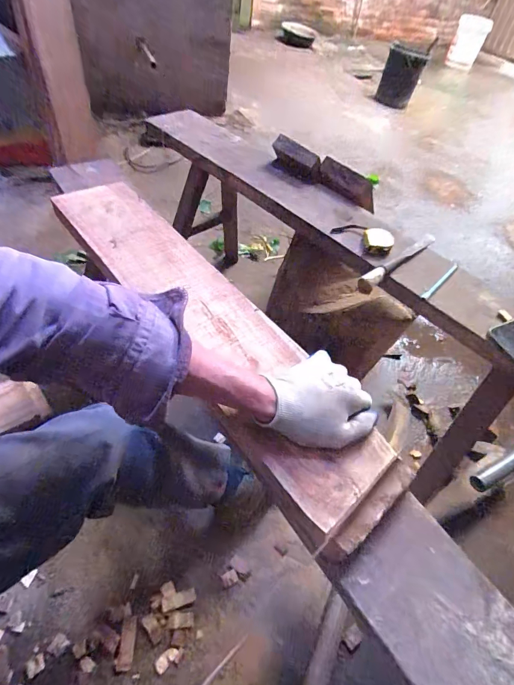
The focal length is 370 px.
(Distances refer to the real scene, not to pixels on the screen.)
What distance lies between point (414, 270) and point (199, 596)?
2.483 ft

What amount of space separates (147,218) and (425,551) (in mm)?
622

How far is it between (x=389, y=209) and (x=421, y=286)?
1.333m

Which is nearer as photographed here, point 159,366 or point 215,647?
point 159,366

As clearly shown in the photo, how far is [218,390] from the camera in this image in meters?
0.362

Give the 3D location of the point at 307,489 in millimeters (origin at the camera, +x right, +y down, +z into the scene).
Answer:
(51, 149, 379)

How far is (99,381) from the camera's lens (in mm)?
322

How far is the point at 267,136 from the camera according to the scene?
1917 millimetres

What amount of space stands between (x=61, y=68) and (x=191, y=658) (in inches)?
74.88

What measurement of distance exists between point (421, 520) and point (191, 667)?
0.533 m

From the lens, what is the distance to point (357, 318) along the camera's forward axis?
2.725 ft

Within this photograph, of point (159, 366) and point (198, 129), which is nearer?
point (159, 366)

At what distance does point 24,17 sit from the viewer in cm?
123.8

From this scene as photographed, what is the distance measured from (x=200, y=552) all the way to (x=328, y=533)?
0.512m

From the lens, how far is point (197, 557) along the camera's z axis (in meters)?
0.757

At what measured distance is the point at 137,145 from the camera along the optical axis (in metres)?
1.702

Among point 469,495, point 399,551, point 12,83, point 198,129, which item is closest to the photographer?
point 399,551

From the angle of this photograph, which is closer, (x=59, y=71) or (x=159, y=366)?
(x=159, y=366)

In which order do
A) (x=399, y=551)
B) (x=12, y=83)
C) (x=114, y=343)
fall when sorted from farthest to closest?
(x=12, y=83)
(x=399, y=551)
(x=114, y=343)

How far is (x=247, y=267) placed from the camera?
1395 mm

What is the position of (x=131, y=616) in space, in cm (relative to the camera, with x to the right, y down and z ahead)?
(-23.0, 50.1, 68.1)

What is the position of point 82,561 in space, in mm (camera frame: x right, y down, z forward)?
(-343, 432, 732)

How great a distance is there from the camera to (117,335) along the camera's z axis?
1.016 feet
